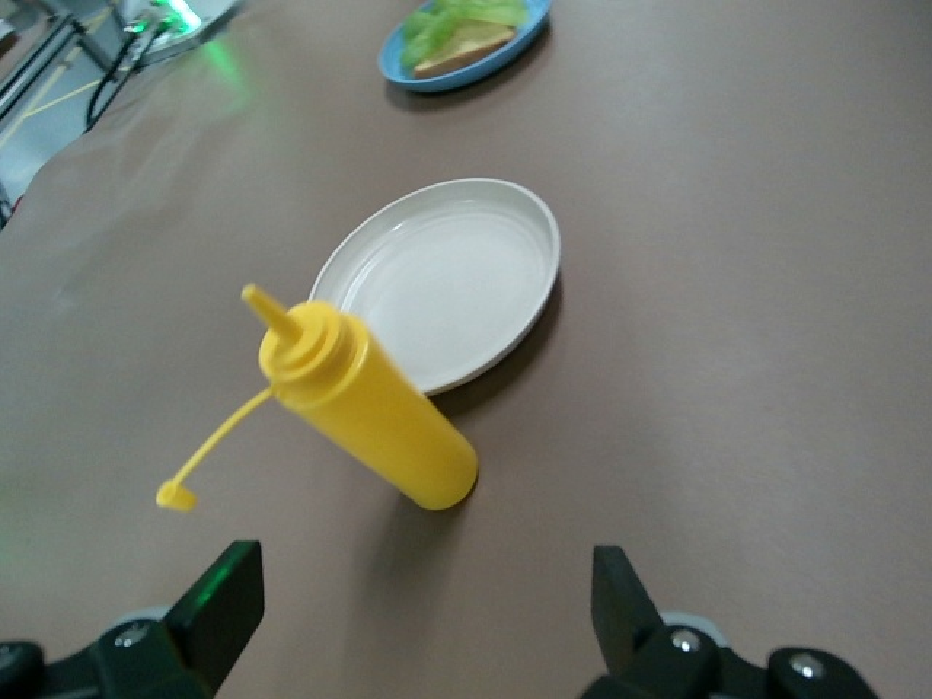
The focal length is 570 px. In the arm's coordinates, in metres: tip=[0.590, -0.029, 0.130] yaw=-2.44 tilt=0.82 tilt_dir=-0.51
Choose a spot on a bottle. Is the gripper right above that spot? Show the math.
Bottle: pixel (325, 364)
Spot straight below the gripper: (550, 635)
Gap right in the picture ≈ -0.043 m
Gap up in the picture ≈ 0.075 m
Picture right, in the arm's axes = (cos(yaw), sin(yaw)) = (cos(-2.44), sin(-2.44)) = (-0.764, -0.645)
Picture up, in the arm's axes = (-sin(yaw), cos(yaw)) = (0.645, -0.764)
Move = gap right * picture right + gap up * picture up = -0.043 * (-0.764, -0.645) + 0.075 * (0.645, -0.764) = (0.081, -0.030) m
New position = tip + move = (0.590, -0.029) + (0.081, -0.030) = (0.671, -0.059) m
Length of the move = sqrt(0.081^2 + (-0.030)^2) = 0.086 m
Lined up (within 0.02 m)? 0.086 >= 0.02, so no
